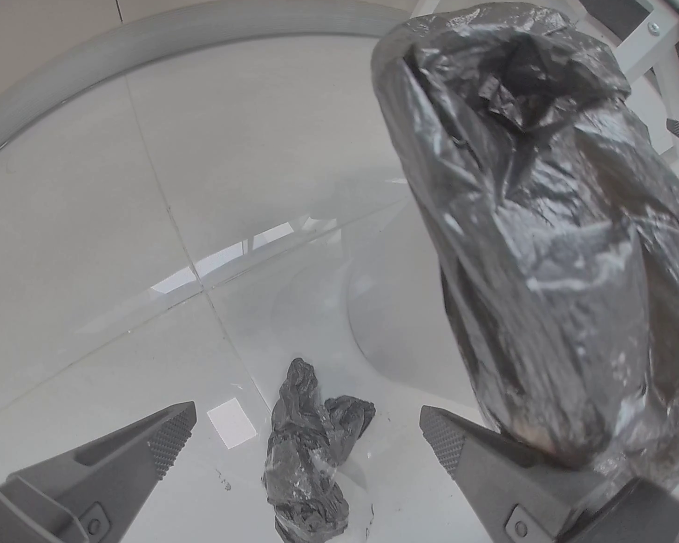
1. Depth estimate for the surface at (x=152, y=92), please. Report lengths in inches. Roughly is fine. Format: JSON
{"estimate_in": 10}
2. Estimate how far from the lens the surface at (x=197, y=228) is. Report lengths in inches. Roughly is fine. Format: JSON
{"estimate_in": 9}
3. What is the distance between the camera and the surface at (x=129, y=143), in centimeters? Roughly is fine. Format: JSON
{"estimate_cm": 23}
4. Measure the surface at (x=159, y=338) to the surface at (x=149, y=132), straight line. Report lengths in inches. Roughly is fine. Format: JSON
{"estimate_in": 11}
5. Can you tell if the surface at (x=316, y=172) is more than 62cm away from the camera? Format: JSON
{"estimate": false}
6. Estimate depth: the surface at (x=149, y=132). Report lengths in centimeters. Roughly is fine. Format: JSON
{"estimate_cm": 25}
